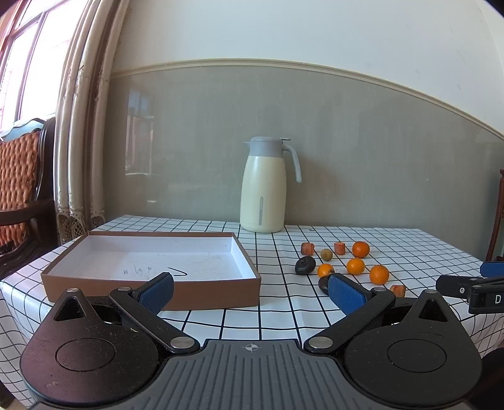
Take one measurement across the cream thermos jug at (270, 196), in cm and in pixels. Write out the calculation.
True size ≈ 27.0 cm
Edges: (268, 232), (274, 137)
Apparent size = sqrt((274 - 268)^2 + (232 - 137)^2) = 95 px
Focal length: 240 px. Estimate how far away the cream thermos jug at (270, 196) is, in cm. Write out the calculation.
Depth = focal length * true size / apparent size = 240 * 27.0 / 95 = 68.2 cm
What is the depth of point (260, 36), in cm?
67.9
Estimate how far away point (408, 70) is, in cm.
68.6
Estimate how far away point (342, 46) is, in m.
0.680
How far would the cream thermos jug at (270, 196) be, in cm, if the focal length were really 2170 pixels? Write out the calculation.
Depth = focal length * true size / apparent size = 2170 * 27.0 / 95 = 616.7 cm
